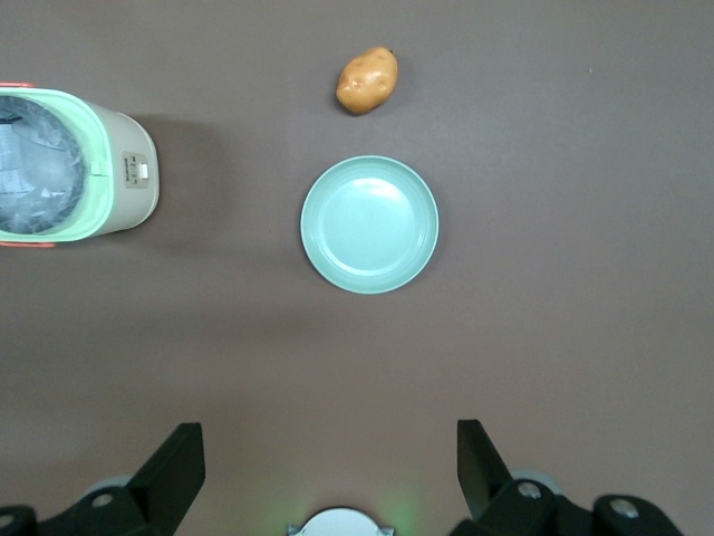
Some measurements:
The width of the potato is 0.093 m.
The plate seen at (x=370, y=223) and the potato seen at (x=368, y=79) are 0.195 m apart.
The range from the camera to the plate is 0.633 m.
